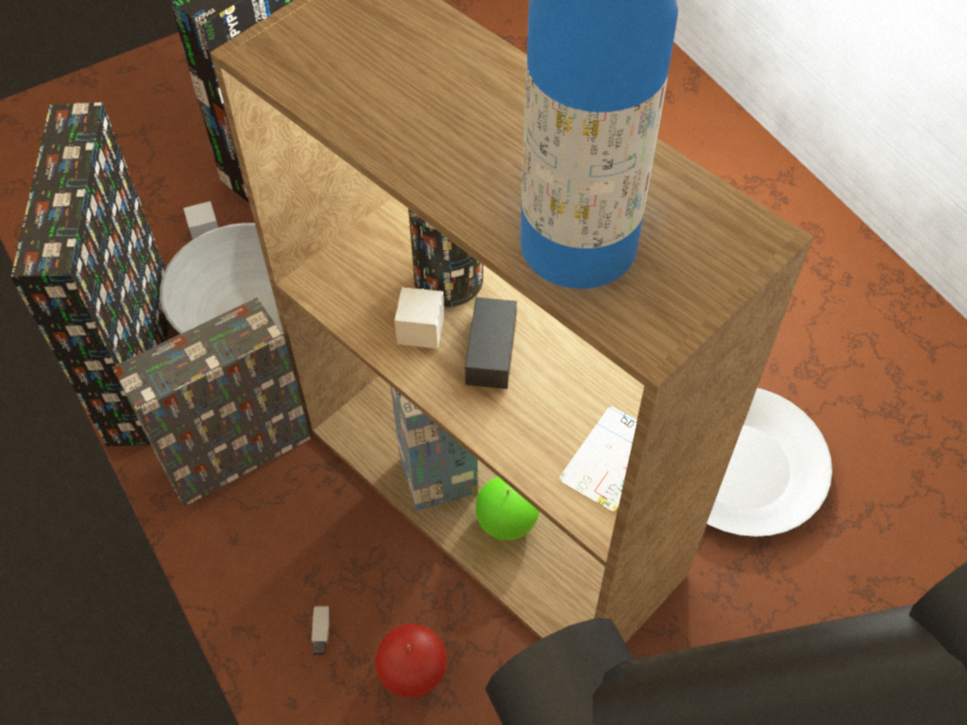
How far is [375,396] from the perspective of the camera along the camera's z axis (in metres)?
1.302

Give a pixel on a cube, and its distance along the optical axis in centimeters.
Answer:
[419, 317], 98.5 centimeters

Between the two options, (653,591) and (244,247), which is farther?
(244,247)

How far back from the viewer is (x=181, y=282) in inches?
53.64

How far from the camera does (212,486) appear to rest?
1238 millimetres

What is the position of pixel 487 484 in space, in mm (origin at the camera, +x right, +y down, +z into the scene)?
(4, 128, 1181)

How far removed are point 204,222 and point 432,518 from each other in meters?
0.496

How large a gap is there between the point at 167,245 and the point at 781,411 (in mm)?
784

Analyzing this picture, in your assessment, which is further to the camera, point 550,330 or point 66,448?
point 66,448

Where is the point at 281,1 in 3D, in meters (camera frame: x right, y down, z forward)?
(-0.233, -0.417, 1.305)

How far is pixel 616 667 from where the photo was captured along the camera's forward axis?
71.8 centimetres

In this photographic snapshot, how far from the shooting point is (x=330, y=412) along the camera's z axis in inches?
50.50

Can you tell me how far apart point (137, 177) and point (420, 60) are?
31.35 inches

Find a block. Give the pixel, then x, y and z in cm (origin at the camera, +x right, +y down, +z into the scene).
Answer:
(200,219), at (-35.5, -18.0, 141.9)

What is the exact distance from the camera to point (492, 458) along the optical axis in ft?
3.116

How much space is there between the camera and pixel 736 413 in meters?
0.882

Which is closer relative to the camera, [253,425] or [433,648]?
[433,648]

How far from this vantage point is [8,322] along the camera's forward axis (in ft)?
7.609

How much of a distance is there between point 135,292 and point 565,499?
22.50 inches
